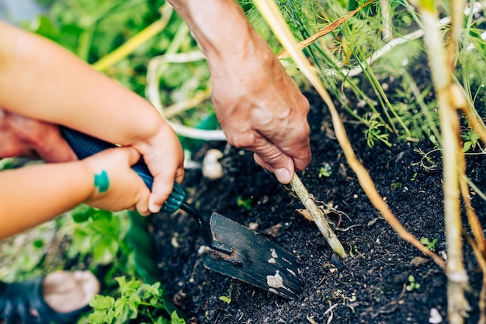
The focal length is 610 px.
> Quick sanity check: the surface at (272,83) more than 30 cm out from the camera?
A: Yes B: No
A
> Which is closest to the camera between the surface at (46,61) and the surface at (310,276)?
A: the surface at (46,61) B: the surface at (310,276)
A
> Tell which is farther away: the surface at (425,82) or the trowel handle.
A: the trowel handle B: the surface at (425,82)
B
> Check: the garden trowel nearer than 40 cm to camera?
A: No B: Yes
A
> Estimate the true distance between the garden trowel at pixel (218,234) and the trowel handle at pixel (140,168).
A: 5.6 cm B: 10.0 cm
B
